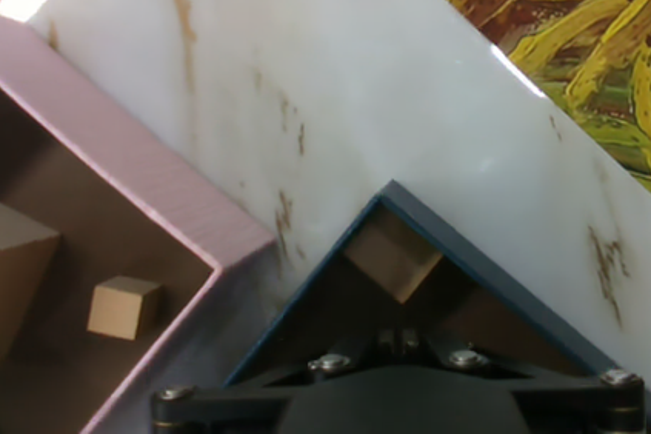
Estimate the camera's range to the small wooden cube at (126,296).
approx. 0.28m
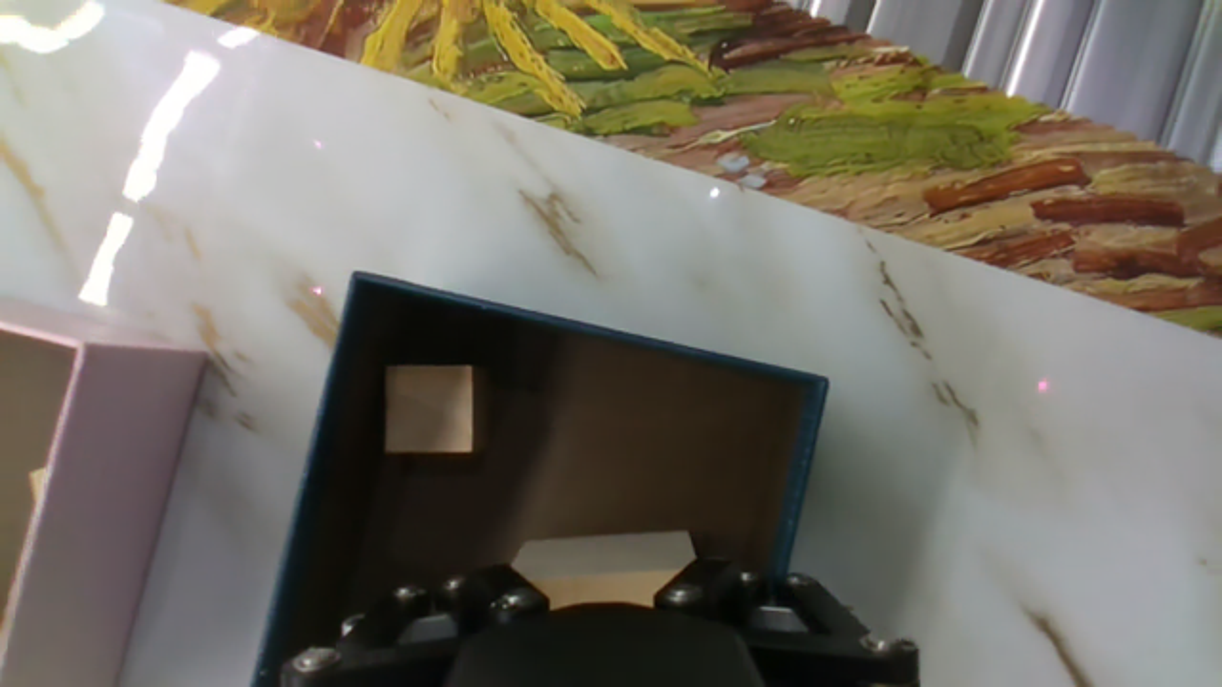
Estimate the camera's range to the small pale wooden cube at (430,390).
approx. 0.30m
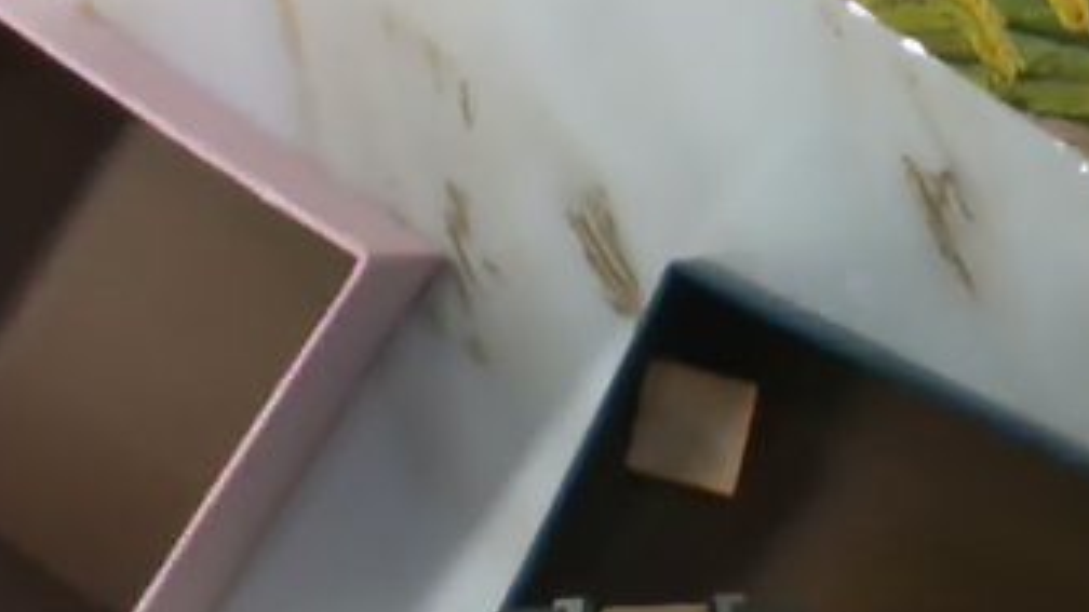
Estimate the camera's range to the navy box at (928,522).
approx. 0.41m
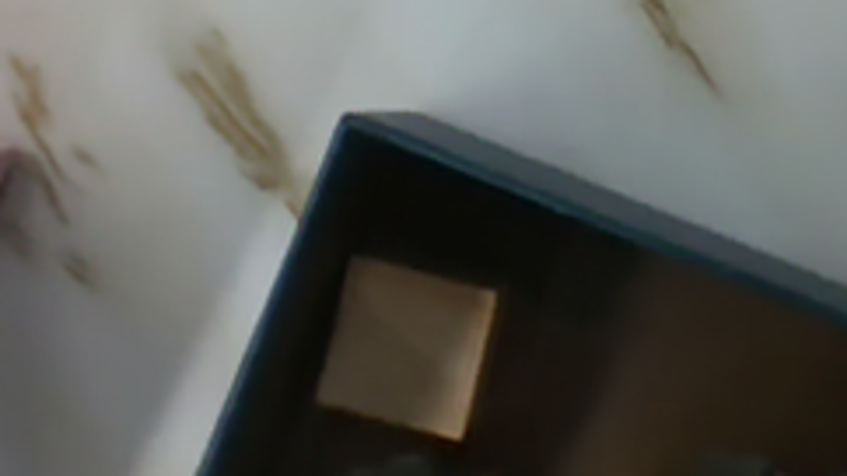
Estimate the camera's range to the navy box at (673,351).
approx. 0.34m
